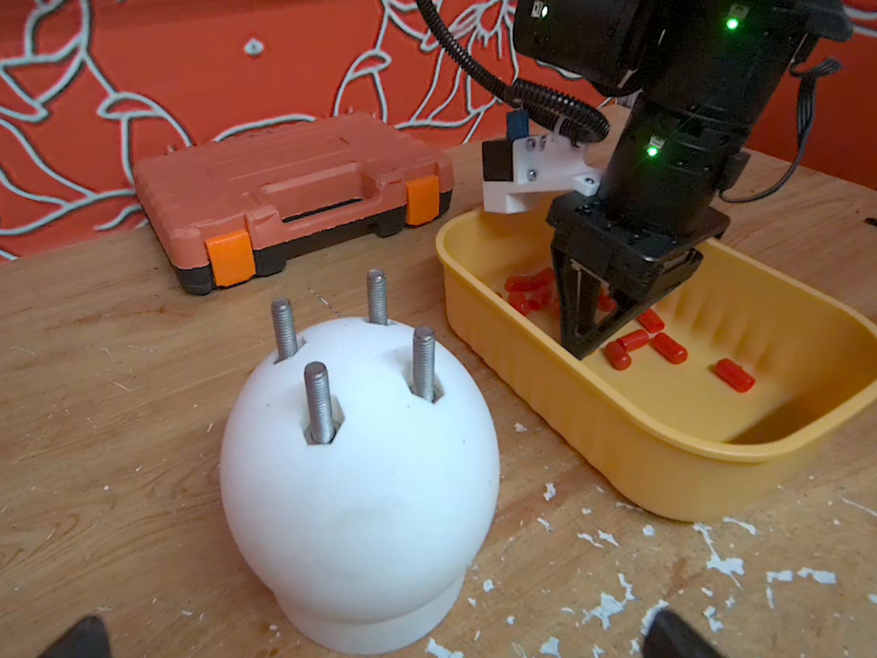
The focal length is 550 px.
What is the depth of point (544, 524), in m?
0.28
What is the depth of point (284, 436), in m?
0.19
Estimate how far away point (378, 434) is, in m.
0.18
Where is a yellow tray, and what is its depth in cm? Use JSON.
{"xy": [697, 446], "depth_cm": 23.3}
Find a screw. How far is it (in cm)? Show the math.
Position in the image: (316, 378)
Edge pixels: (317, 361), (322, 443)
Span in the image = √((322 - 317)² + (443 - 361)²) = 82 px
Actual span ≈ 2.8 cm
Depth = focal length × actual span / span in the image = 550 × 2.8 / 82 = 18.8 cm
